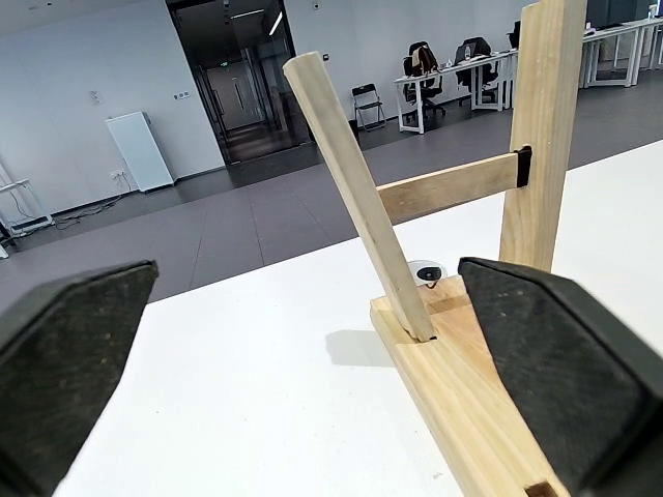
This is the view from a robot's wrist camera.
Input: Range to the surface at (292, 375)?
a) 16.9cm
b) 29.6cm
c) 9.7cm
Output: b
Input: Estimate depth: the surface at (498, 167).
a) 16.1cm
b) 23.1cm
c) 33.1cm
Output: b
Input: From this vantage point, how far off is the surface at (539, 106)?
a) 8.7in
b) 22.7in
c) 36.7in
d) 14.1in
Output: a
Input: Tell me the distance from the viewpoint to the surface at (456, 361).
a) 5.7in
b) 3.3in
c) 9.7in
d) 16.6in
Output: c
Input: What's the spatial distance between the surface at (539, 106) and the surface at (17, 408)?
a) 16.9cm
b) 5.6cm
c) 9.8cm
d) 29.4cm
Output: d
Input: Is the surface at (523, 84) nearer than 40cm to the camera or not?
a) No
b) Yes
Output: b
